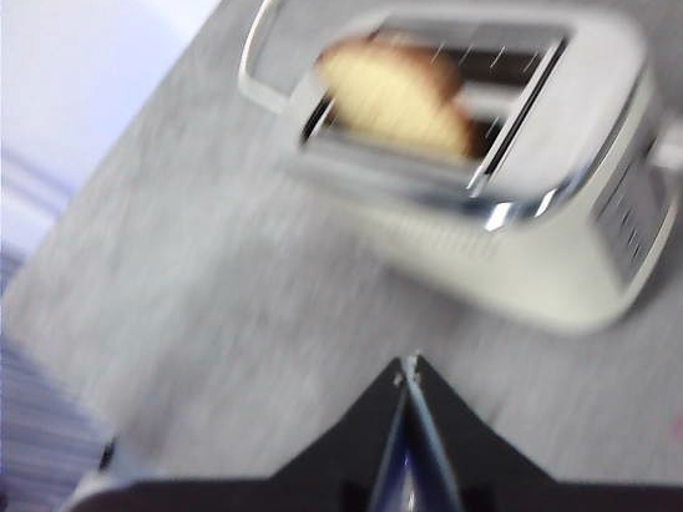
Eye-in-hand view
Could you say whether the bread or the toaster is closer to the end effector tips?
toaster
